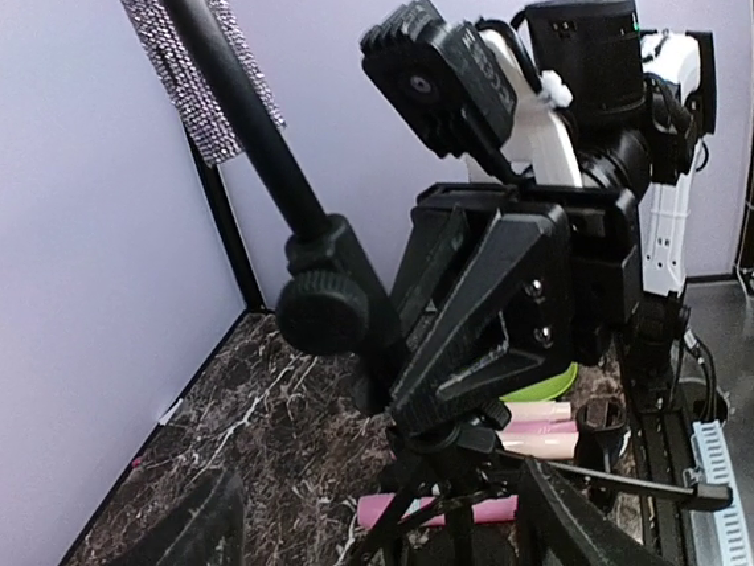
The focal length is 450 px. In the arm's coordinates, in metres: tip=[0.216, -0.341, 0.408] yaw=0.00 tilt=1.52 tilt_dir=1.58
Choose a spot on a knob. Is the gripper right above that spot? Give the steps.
Knob: pixel (323, 307)
Spot straight below the gripper: below the image
Gap right in the image ≈ -0.005 m
Gap up in the image ≈ 0.026 m
Image right, in the arm's axes = (cos(yaw), sin(yaw)) = (cos(0.00), sin(0.00)) = (1.000, 0.000)
Image up, in the arm's axes = (-sin(yaw), cos(yaw)) = (0.000, 1.000)
Move = gap right · image right + gap up · image up = -0.005 · (1.000, 0.000) + 0.026 · (0.000, 1.000) = (-0.005, 0.026) m
New position = tip + move = (0.216, -0.341) + (-0.005, 0.026) = (0.211, -0.315) m
Distance to move = √((-0.005)² + 0.026²) = 0.026 m
Lined up (within 0.02 m)? 0.026 ≥ 0.02, so no
